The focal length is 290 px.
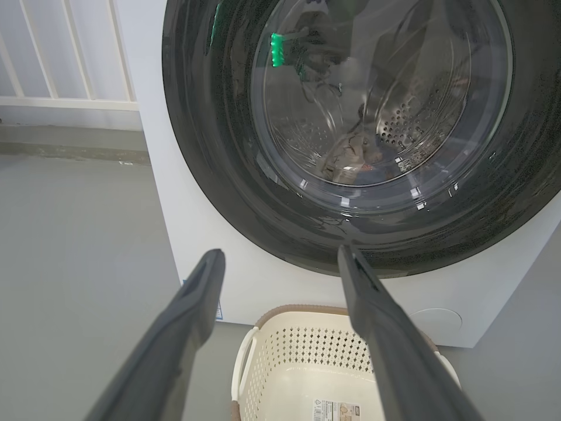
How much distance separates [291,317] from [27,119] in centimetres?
141.4

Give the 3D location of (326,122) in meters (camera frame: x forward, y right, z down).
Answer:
(0.346, 0.057, -0.108)

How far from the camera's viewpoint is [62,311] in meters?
0.587

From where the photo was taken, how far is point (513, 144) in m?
0.289

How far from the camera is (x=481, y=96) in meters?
0.287

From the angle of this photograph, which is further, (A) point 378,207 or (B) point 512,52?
(A) point 378,207

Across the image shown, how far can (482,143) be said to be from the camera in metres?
0.305

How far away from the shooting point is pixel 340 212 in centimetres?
38.0

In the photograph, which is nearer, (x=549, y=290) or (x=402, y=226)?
(x=402, y=226)

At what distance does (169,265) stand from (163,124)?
426 mm

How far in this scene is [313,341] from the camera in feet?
1.591

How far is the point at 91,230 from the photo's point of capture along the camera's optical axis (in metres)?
0.784

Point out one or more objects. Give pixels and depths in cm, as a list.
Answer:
- clothes (352, 161): 36.4 cm
- basket (302, 350): 49.4 cm

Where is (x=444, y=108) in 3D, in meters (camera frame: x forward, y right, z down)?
(0.307, 0.184, -0.114)

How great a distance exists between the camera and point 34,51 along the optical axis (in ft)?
3.241

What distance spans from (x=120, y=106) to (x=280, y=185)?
3.136 ft

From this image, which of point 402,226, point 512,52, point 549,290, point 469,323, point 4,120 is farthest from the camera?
point 4,120

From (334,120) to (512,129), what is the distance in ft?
0.621
